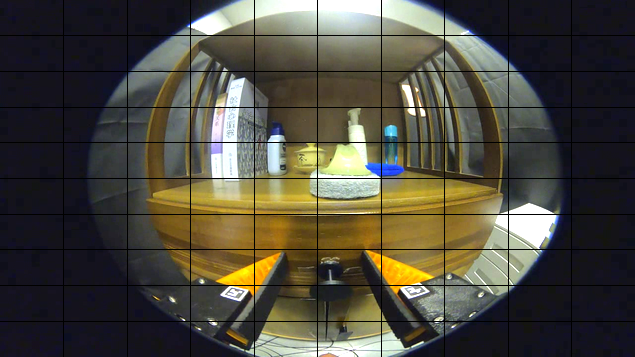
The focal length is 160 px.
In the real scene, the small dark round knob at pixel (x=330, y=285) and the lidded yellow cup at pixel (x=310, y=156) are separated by 30 cm, point to point.
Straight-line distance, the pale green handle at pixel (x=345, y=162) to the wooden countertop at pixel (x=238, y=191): 14 cm.
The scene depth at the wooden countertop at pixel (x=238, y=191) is 18 cm.
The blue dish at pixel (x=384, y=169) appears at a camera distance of 33 cm.
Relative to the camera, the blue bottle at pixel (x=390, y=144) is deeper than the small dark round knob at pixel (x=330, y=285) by 28 cm.
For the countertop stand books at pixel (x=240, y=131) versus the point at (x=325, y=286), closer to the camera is the point at (x=325, y=286).
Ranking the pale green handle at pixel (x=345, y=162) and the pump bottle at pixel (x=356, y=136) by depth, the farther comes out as the pump bottle.
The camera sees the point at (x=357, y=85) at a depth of 44 cm.
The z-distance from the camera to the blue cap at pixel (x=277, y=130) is 34 cm.
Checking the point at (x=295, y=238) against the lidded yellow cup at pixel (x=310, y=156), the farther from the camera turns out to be the lidded yellow cup at pixel (x=310, y=156).
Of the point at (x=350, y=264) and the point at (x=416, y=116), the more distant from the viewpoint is the point at (x=416, y=116).
